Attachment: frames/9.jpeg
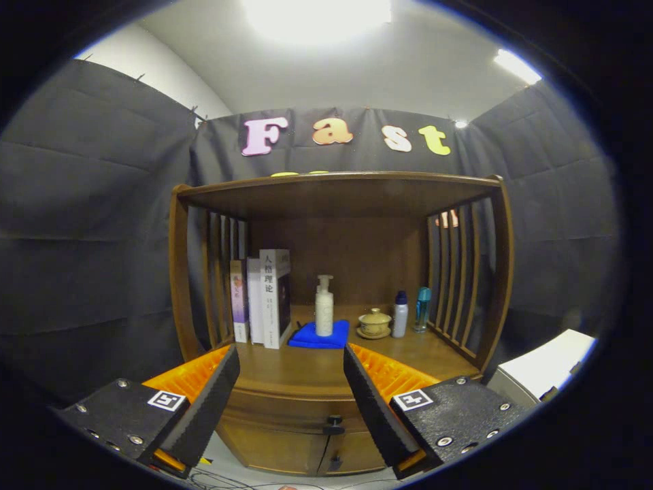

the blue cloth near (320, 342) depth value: 47.2 centimetres
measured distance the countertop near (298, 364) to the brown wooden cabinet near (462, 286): 39.0 centimetres
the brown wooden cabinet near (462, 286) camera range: 41.1 centimetres
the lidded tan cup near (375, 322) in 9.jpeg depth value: 49.7 centimetres
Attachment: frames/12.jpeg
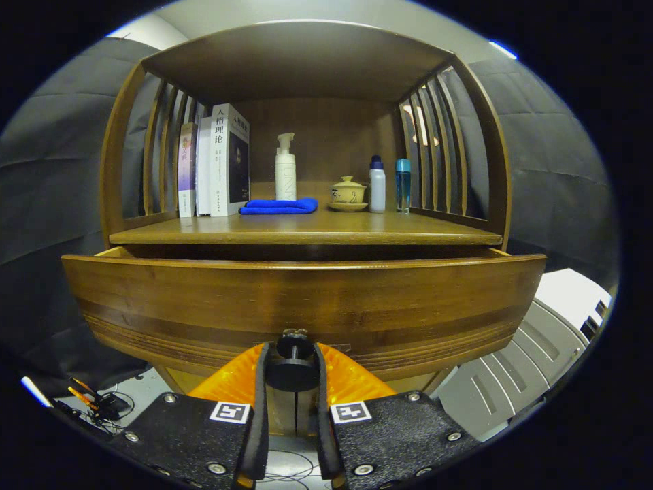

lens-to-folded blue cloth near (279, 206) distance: 40.2 centimetres
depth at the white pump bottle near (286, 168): 42.6 centimetres
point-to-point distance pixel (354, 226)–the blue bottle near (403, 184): 28.9 centimetres
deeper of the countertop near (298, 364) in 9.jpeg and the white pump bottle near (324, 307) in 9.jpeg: the white pump bottle
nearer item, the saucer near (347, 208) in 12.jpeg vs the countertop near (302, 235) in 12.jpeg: the countertop
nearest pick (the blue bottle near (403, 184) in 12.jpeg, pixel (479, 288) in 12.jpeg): pixel (479, 288) in 12.jpeg
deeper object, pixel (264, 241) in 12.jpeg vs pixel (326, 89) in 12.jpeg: pixel (326, 89) in 12.jpeg
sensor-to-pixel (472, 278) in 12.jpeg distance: 14.7 centimetres
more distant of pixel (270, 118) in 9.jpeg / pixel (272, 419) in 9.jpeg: pixel (270, 118) in 9.jpeg
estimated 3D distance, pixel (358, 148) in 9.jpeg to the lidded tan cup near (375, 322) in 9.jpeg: 97.4 centimetres
